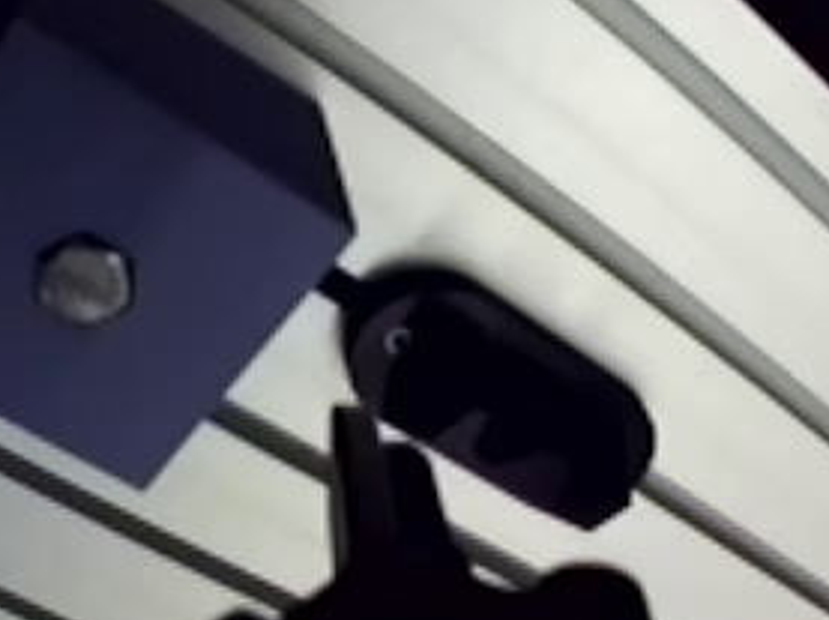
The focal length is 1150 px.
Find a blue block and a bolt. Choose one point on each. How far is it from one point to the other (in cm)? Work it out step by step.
Blue block: at (154, 157), depth ≈ 20.6 cm
Bolt: at (85, 283), depth ≈ 21.7 cm
Gap across the image ≈ 2.6 cm
Depth gap = 21.7 - 20.6 = 1.1 cm
Straight-line distance = sqrt(gap across the image^2 + depth gap^2) = sqrt(2.6^2 + 1.1^2) = 2.8 cm
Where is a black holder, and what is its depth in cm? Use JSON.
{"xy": [501, 396], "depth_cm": 28.6}
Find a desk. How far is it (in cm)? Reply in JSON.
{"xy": [609, 157], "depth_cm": 28.5}
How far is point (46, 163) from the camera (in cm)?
20.5
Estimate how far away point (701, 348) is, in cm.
31.6
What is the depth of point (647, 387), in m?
0.321
